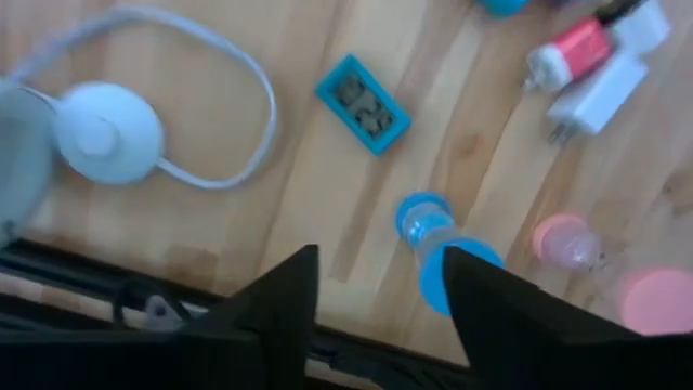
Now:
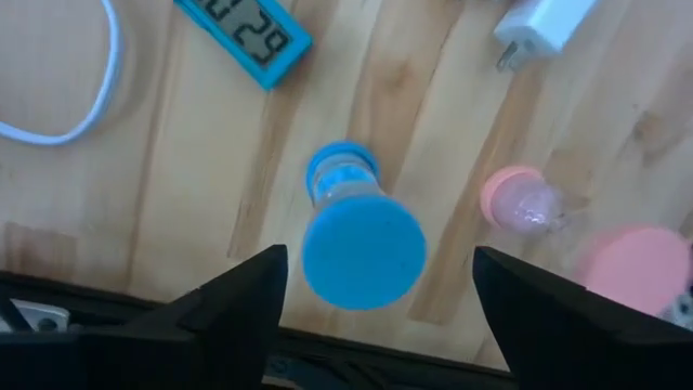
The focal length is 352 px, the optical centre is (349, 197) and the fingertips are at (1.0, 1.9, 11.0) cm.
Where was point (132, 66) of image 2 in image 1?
[279, 136]
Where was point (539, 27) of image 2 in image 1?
[582, 115]
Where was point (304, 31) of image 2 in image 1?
[405, 114]
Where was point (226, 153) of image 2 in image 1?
[337, 199]
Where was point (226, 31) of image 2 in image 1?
[351, 114]
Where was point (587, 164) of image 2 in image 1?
[623, 214]
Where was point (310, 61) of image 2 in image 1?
[406, 134]
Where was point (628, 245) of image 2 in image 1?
[654, 282]
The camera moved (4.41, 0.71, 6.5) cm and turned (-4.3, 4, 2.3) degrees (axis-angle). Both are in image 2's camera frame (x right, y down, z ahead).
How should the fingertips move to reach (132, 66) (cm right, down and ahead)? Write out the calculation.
In image 1: (279, 136)
Lens distortion: small
With the camera's turn undone = (279, 136) rotated by (4.3, -4, -2.3) degrees = (249, 111)
Disparity in x = 249 - 132 = 117 px
Pixels from centre = 249 - 349 = -100 px
Depth = (focal length * move right - pixels from centre * move ahead) / disparity = (352 * 4.41 - (-100) * 6.5) / 117 = (1552.32 - (-650)) / 117 = 2202.32 / 117 = 18.8 cm
Right of the camera: about -11.7 cm
Down from the camera: about -7.1 cm
From the fingertips = (right, down, depth) - fingertips = (-11.7, -7.1, 18.8) - (1.0, 1.9, 11.0) = (-12.7, -9.0, 7.8) cm
Between the fingers? no
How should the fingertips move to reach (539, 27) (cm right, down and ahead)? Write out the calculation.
In image 1: (582, 115)
Lens distortion: small
With the camera's turn undone = (582, 115) rotated by (4.3, -4, -2.3) degrees = (549, 82)
Disparity in y = 82 - 27 = 55 px
Pixels from centre = 82 - 197 = -115 px
Depth = (focal length * move down - pixels from centre * move ahead) / disparity = (352 * 0.71 - (-115) * 6.5) / 55 = (249.92 - (-747.5)) / 55 = 997.42 / 55 = 18.1 cm
Right of the camera: about 9.9 cm
Down from the camera: about -8.9 cm
From the fingertips = (right, down, depth) - fingertips = (9.9, -8.9, 18.1) - (1.0, 1.9, 11.0) = (8.9, -10.8, 7.1) cm
Between the fingers? no
